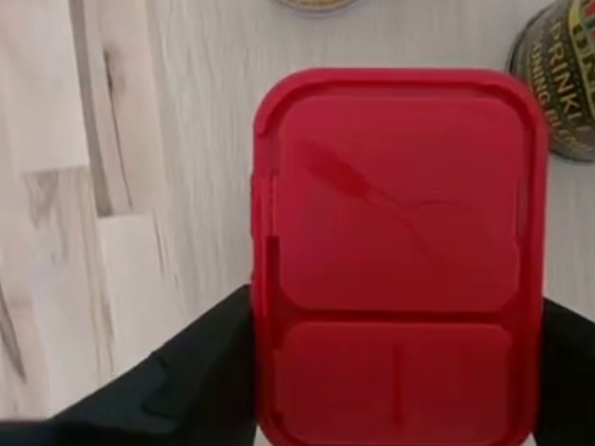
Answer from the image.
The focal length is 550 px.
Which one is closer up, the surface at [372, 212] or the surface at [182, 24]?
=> the surface at [372, 212]
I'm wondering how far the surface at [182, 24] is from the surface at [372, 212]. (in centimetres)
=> 11.1 cm
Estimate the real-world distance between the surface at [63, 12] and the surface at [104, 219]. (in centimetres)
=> 12.0 cm
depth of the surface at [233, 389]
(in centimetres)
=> 7.9 cm
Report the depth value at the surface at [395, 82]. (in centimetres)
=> 8.6 cm
